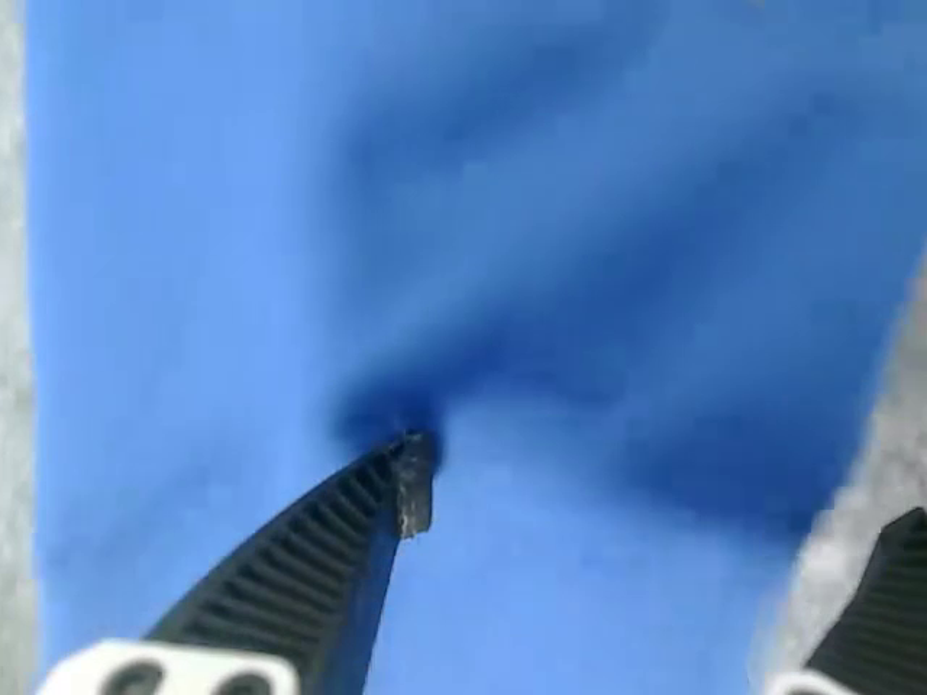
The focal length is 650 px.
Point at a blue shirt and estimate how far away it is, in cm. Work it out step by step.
Position in the image: (506, 219)
Edge pixels: (36, 347), (885, 347)
Size in pixels = 885 - 36 = 849 px
Real size ≈ 18.0 cm
Distance from the camera = focal length × real size / size in pixels = 650 × 18.0 / 849 = 13.8 cm
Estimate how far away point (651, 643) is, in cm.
15.7
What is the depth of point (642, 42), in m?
0.11
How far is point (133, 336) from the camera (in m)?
0.14
